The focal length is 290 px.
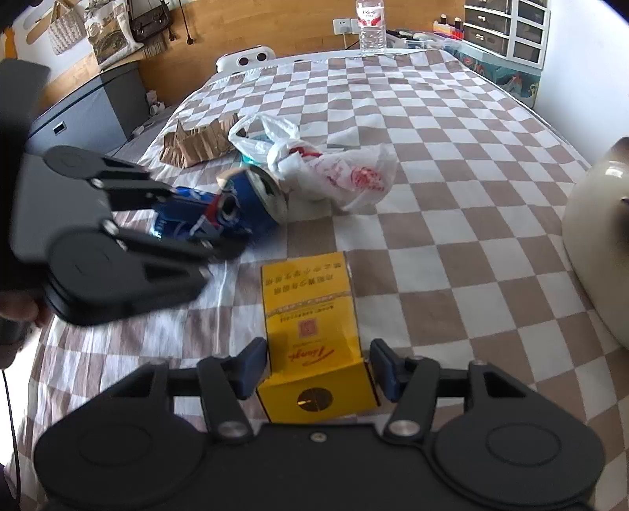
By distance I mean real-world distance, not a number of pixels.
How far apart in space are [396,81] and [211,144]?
14.35 inches

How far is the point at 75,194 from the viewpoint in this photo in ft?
0.360

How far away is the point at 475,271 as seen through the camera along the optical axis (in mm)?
191

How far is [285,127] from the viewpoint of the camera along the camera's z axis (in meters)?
0.265

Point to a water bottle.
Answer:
(372,28)

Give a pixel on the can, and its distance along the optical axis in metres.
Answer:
(251, 196), 0.187 metres

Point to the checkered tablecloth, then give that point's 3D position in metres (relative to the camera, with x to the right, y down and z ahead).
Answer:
(451, 117), at (0.184, -0.219, 0.341)

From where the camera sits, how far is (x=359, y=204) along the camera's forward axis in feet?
0.651

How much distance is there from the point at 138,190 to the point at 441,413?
22.1 cm

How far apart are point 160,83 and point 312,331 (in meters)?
1.634

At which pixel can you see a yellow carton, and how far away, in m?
(310, 307), 0.139 m

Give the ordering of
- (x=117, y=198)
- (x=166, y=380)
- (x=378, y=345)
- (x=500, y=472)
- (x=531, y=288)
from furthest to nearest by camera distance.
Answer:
(x=531, y=288) → (x=117, y=198) → (x=378, y=345) → (x=166, y=380) → (x=500, y=472)

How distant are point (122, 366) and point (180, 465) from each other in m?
0.183

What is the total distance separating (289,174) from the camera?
229mm

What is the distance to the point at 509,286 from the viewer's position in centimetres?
18.0

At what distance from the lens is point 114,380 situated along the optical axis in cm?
16.7

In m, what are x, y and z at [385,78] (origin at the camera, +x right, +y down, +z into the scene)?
(0.122, -0.371, 0.458)

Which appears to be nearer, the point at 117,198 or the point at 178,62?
the point at 117,198

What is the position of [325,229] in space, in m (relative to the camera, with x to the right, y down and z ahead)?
(0.003, -0.035, 0.232)

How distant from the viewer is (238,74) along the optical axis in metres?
0.535

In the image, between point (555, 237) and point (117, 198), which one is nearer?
point (117, 198)
